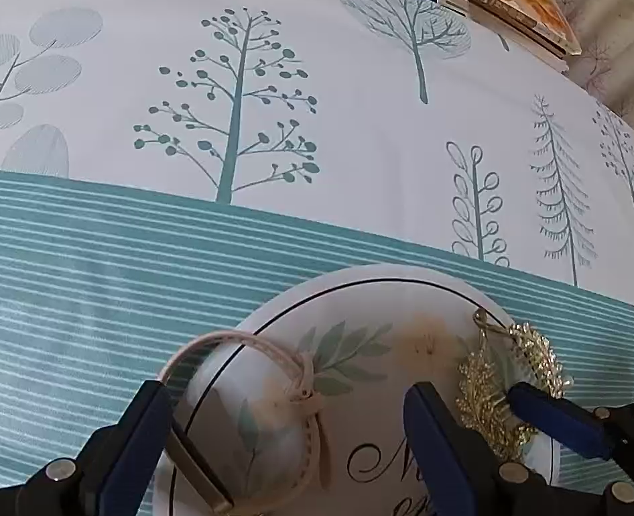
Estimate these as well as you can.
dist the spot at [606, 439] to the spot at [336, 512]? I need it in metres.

0.119 m

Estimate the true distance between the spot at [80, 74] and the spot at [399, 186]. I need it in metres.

0.167 m

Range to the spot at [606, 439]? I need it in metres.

0.129 m

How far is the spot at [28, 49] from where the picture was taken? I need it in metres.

0.160 m

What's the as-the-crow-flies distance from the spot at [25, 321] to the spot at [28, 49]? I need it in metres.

0.147 m

